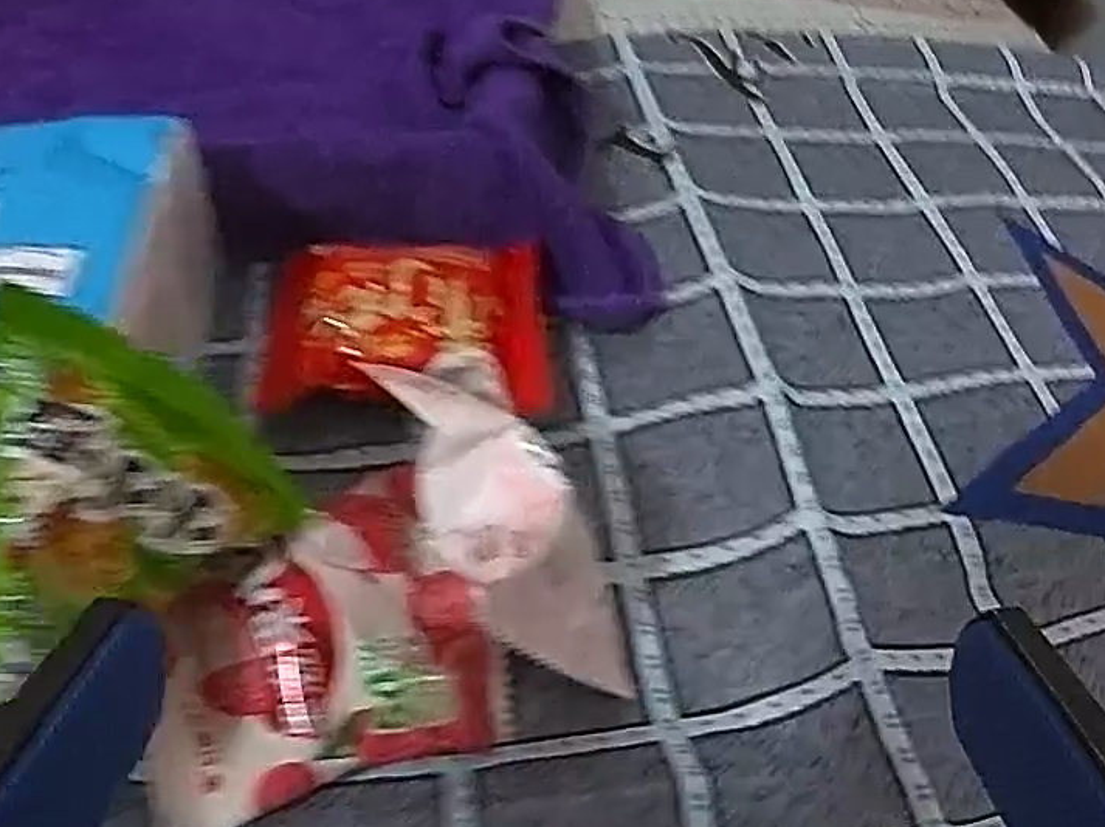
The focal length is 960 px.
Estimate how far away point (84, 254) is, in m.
0.181
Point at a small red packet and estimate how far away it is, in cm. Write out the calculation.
Location: (354, 302)
Endpoints: (270, 325), (544, 331)
Size in the image = √((544 - 270)² + (331 - 325)²) = 274 px
True size ≈ 7.0 cm
Distance = focal length · true size / size in the image = 960 · 7.0 / 274 = 24.5 cm
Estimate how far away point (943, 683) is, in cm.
17.7
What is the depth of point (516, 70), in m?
0.274
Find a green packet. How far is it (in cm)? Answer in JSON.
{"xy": [113, 471], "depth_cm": 14.6}
